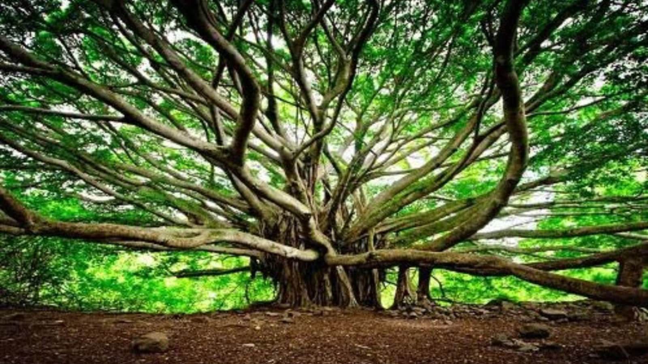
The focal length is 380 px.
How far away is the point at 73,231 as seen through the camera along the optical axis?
7.13ft

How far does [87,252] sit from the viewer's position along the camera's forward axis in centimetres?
647

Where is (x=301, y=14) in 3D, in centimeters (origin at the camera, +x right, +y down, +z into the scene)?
(-24, -179, 404)

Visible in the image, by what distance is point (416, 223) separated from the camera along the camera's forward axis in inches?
234

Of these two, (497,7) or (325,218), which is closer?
(497,7)

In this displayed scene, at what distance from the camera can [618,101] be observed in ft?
14.0

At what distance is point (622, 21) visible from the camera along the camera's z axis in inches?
106

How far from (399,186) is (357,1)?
288cm

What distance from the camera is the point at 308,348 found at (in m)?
2.94

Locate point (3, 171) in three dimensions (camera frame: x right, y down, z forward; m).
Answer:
(-5.22, -0.17, 6.17)

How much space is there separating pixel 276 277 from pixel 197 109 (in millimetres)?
3230

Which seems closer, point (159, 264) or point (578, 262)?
point (578, 262)

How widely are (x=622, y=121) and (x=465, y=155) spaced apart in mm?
1656

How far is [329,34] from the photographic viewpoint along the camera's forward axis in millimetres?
3836

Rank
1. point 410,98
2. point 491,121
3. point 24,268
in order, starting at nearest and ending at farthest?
1. point 410,98
2. point 491,121
3. point 24,268

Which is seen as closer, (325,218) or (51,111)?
(51,111)

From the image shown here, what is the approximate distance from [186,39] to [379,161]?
11.8 ft

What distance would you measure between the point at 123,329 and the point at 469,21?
4172mm

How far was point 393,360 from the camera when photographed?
260 cm

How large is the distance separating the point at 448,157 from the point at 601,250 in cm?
316

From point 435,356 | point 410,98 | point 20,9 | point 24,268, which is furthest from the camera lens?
point 24,268

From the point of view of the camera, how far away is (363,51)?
4.02 metres

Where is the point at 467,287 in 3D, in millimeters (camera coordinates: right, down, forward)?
(3667, 2705, 9680)
